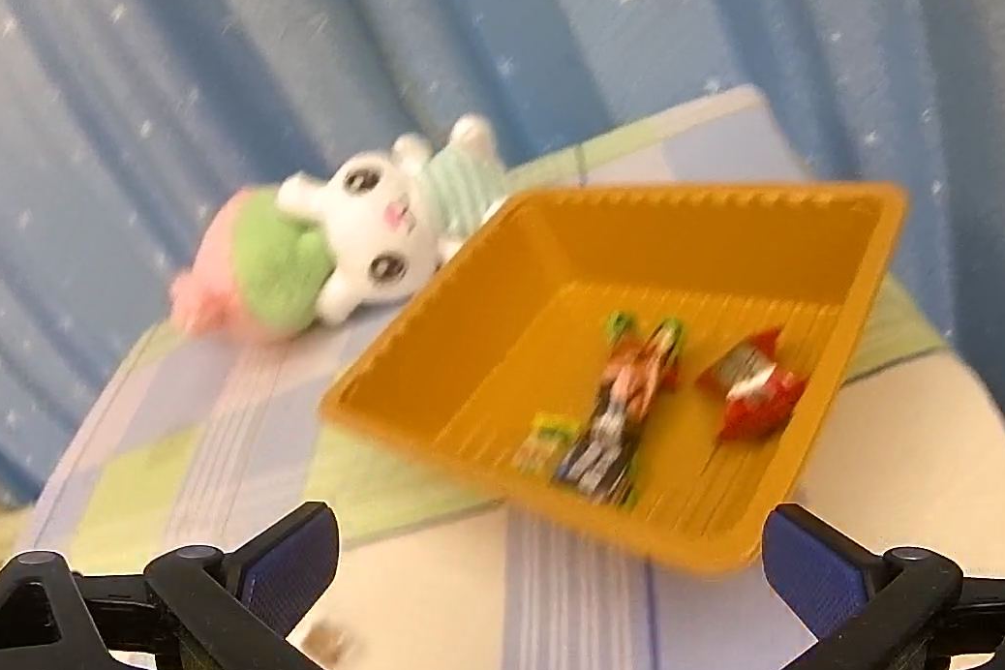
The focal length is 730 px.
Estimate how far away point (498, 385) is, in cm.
45.7
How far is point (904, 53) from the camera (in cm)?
72.2
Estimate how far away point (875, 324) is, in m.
0.361
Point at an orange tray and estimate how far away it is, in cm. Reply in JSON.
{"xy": [502, 339], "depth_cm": 47.6}
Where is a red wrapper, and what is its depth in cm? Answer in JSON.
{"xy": [759, 392], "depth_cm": 32.1}
